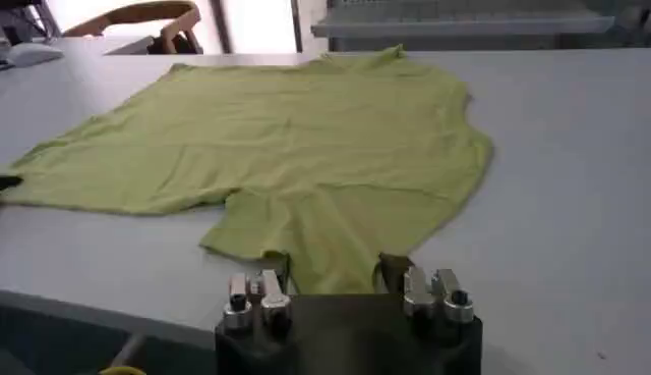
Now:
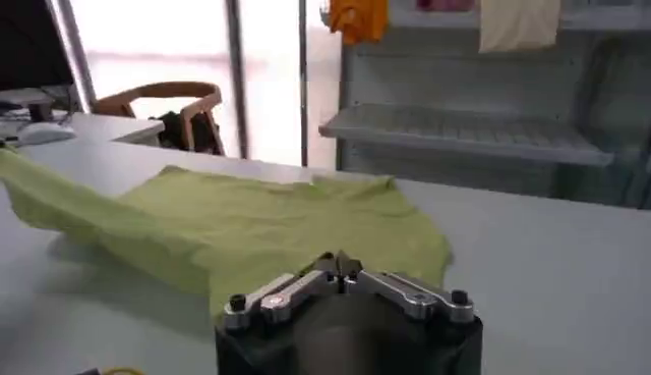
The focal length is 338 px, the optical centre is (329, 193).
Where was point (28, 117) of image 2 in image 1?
[9, 44]
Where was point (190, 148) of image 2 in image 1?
hidden
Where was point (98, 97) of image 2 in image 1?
[61, 30]
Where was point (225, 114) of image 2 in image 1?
[205, 35]
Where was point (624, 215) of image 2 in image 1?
[628, 51]
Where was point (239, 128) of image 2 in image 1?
[223, 49]
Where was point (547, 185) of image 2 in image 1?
hidden
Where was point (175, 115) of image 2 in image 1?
[155, 38]
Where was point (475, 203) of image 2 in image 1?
[485, 59]
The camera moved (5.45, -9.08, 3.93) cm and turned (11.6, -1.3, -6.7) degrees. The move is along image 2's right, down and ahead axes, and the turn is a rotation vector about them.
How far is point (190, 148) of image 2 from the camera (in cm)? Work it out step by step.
Match in image 1: hidden, so can't triangulate
Depth by eye ~ 160.2 cm
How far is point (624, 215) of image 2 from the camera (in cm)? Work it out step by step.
Match in image 1: (628, 51)
Lens distortion: small
Corrected for the turn = (628, 51) rotated by (-11.6, 1.3, 6.7) degrees = (636, 158)
Shift in y = 158 - 215 = -57 px
Pixels from centre = 158 - 193 = -35 px
Depth = (focal length * move down - pixels from centre * move ahead) / shift = (338 * (-9.08) - (-35) * 3.93) / (-57) = (-3069.04 - (-137.55)) / (-57) = -2931.49 / (-57) = 51.4 cm
